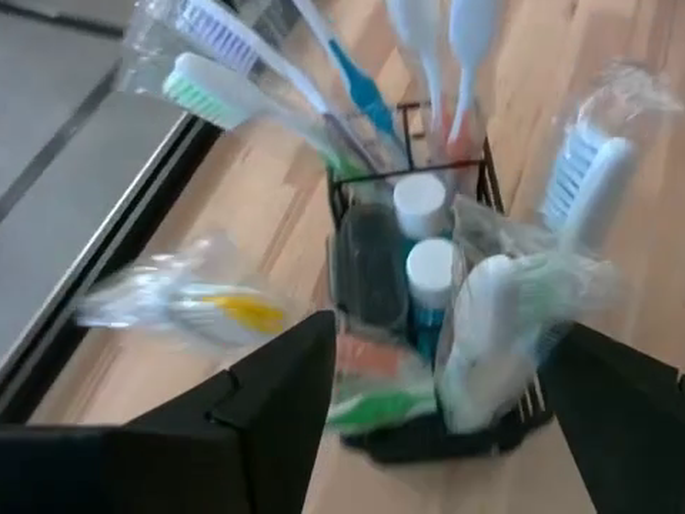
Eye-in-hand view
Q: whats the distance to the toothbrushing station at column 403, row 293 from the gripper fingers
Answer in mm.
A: Roughly 76 millimeters.
